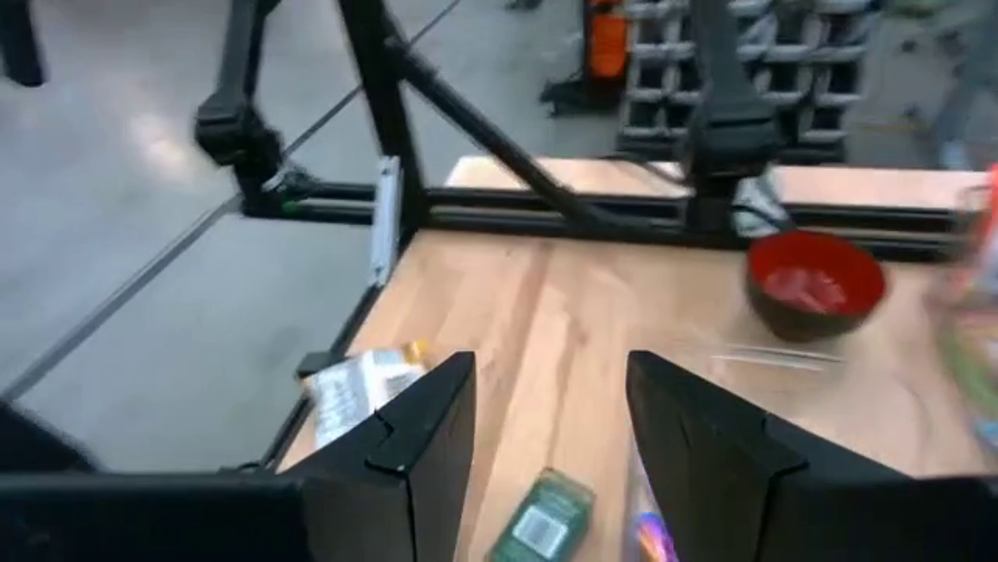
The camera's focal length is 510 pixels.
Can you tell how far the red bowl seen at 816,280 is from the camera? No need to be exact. 47cm or so.
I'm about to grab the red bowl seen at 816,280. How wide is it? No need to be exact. That'd be about 11cm.
